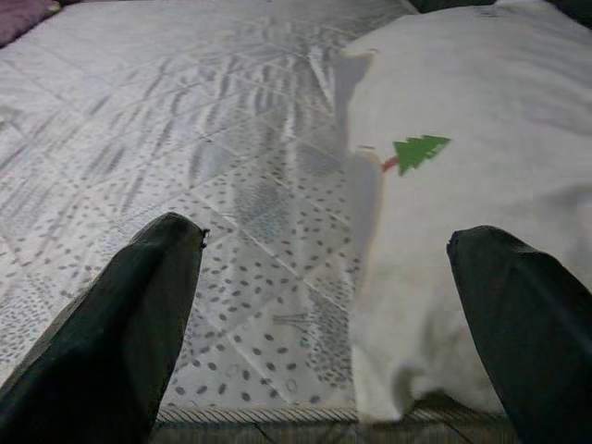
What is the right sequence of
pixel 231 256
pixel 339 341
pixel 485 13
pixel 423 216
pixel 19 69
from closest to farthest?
pixel 423 216 < pixel 339 341 < pixel 231 256 < pixel 485 13 < pixel 19 69

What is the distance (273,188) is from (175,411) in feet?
0.951

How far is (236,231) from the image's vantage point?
44.1 centimetres

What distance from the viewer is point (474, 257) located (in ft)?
0.300

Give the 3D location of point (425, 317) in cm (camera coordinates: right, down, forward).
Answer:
(8.7, 6.7, 25.7)

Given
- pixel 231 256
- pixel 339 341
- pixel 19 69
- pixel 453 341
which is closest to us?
pixel 453 341

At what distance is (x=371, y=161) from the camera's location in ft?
1.162

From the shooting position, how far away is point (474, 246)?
0.091m

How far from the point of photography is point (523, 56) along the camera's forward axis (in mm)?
347

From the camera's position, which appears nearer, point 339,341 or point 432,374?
point 432,374

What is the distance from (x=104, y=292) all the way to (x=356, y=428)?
0.281m

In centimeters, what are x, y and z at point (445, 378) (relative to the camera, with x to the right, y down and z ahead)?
(9.9, 10.7, 25.3)

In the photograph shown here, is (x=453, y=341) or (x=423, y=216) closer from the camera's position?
(x=453, y=341)

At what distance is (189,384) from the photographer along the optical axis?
12.20 inches

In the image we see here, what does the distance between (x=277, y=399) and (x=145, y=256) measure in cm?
26.7

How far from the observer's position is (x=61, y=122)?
0.662m

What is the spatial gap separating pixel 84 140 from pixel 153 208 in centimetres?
24.1

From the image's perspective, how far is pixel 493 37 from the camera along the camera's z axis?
15.23 inches

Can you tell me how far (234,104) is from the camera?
69.3 centimetres

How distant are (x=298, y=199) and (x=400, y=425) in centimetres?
28.2

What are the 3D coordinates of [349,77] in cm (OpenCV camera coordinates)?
(7.2, -19.6, 52.1)

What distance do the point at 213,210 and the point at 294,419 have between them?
0.265 metres

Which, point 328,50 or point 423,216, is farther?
point 328,50
